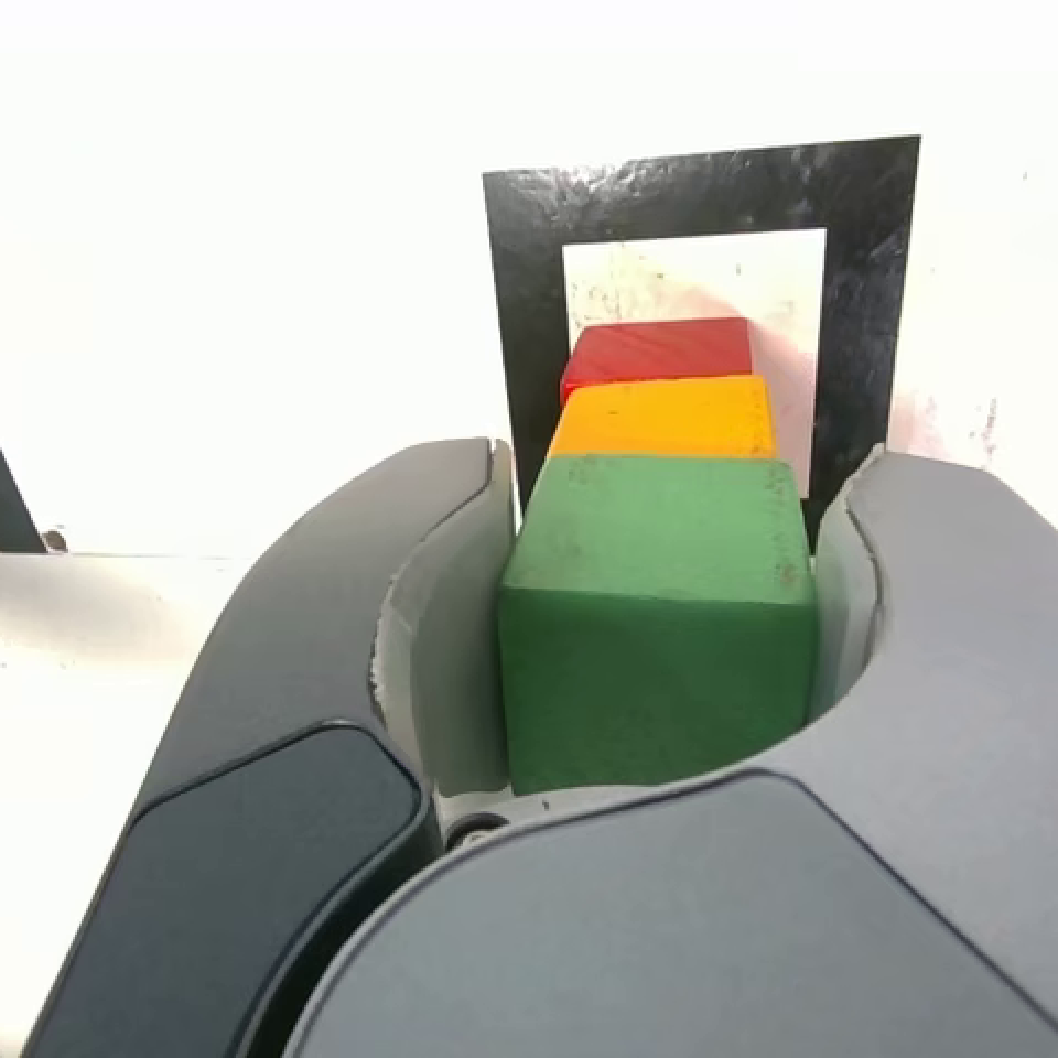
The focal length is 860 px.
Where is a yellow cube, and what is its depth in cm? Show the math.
Location: (671, 417)
Opposite edges: (563, 416), (770, 416)
Span in the image = 770 - 563 = 207 px
True span ≈ 3.9 cm
Depth = focal length * true span / span in the image = 860 * 3.9 / 207 = 16.2 cm
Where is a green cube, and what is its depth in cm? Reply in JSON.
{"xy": [655, 611], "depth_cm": 10.4}
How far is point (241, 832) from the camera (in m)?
0.066
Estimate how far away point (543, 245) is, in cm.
21.2
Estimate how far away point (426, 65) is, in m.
0.197
